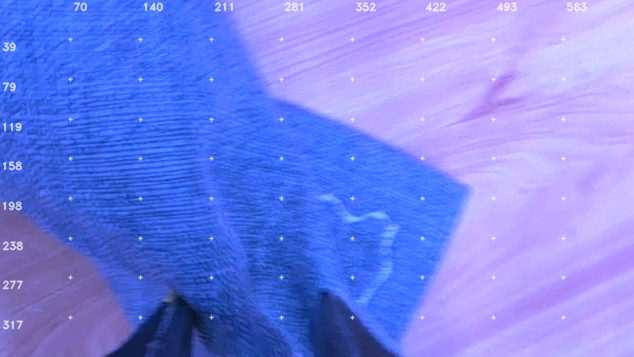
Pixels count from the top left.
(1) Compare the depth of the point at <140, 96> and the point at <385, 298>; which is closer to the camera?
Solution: That would be the point at <140, 96>.
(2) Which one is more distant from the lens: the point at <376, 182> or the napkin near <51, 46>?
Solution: The point at <376, 182> is more distant.
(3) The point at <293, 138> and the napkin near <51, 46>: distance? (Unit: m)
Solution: Straight line: 0.068 m.
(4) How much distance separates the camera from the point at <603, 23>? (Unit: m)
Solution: Roughly 0.245 m from the viewpoint.
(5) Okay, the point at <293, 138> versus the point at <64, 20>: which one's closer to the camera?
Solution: The point at <64, 20> is nearer the lens.
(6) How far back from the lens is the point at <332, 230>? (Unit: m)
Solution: The point at <332, 230> sits about 0.194 m away.
